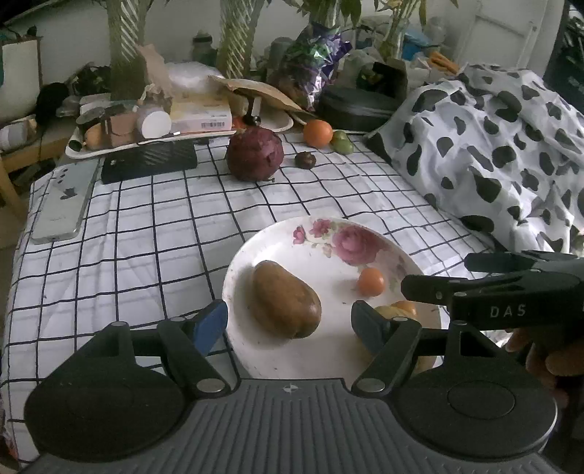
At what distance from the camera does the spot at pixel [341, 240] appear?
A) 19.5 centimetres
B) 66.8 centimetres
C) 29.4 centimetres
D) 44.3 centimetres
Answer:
C)
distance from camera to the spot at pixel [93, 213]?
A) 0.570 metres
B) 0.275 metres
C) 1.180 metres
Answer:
B)
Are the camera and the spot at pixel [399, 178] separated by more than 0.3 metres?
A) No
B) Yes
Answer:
B)
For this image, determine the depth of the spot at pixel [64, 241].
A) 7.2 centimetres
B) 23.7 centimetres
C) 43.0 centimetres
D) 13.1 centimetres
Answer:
B)
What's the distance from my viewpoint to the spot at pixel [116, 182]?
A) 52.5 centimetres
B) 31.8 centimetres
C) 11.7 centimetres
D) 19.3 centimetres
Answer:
B)
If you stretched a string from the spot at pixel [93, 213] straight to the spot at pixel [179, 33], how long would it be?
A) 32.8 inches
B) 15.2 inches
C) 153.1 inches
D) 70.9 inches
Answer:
A)
